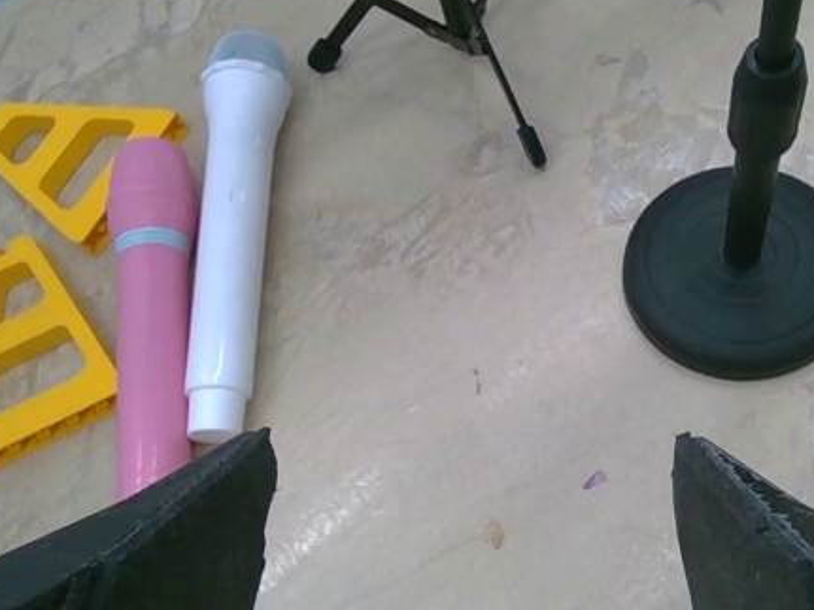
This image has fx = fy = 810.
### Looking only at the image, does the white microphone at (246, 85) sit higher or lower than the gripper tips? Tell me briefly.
In the image, the white microphone at (246, 85) appears higher than the gripper tips.

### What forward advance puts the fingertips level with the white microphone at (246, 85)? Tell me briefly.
30.6 cm ahead.

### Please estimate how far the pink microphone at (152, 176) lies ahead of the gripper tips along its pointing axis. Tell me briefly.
25.6 cm from the fingertips.

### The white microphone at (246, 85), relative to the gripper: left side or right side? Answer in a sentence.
That's left.

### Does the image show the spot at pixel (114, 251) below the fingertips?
No.

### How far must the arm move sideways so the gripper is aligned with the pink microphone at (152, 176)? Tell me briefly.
From here, 18.3 cm left.

